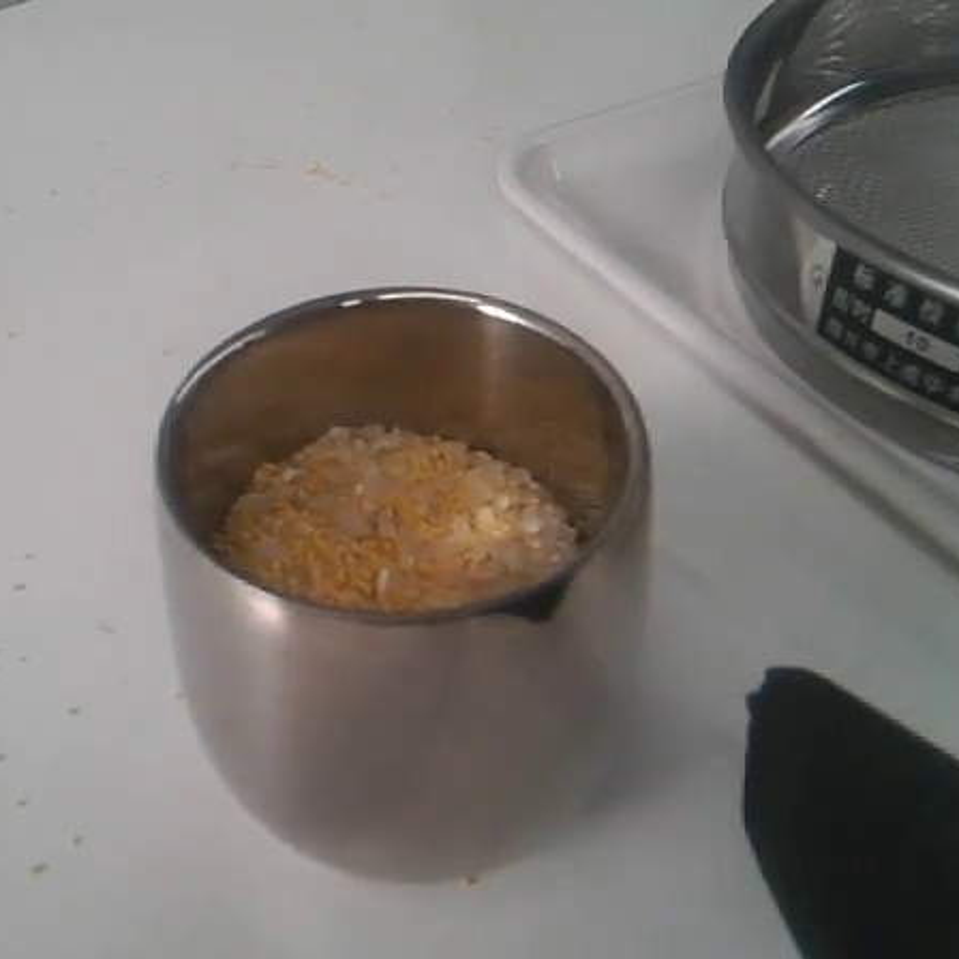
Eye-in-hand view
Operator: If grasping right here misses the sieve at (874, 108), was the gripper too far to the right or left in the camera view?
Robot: Left
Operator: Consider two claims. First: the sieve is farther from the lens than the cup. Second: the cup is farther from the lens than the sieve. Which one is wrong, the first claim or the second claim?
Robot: The second claim
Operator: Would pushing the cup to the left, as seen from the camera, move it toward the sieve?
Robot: No
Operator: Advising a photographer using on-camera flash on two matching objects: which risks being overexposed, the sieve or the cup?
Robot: The cup
